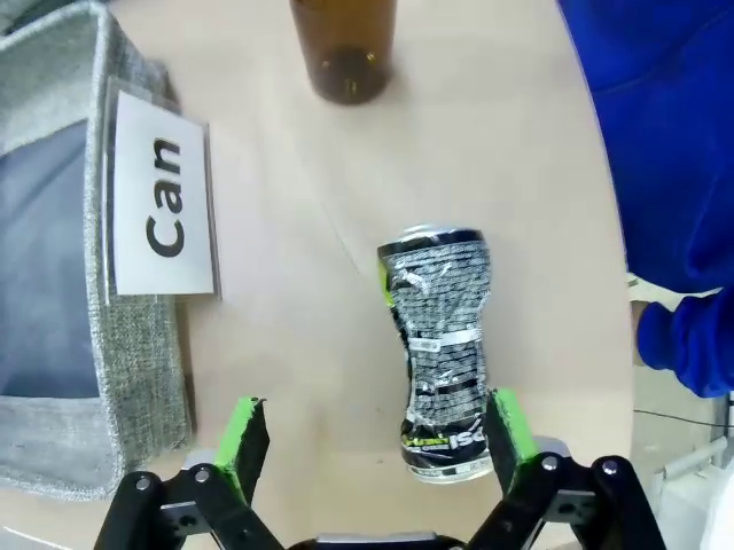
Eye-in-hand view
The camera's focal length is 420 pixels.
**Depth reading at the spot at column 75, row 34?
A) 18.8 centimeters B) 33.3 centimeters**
A) 18.8 centimeters

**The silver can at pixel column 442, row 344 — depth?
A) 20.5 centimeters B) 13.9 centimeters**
A) 20.5 centimeters

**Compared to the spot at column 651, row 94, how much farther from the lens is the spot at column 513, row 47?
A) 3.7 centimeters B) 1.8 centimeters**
A) 3.7 centimeters

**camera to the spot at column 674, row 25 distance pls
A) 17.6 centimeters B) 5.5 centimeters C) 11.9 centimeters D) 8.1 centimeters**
A) 17.6 centimeters

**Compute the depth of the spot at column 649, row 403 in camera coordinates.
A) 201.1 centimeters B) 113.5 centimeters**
B) 113.5 centimeters

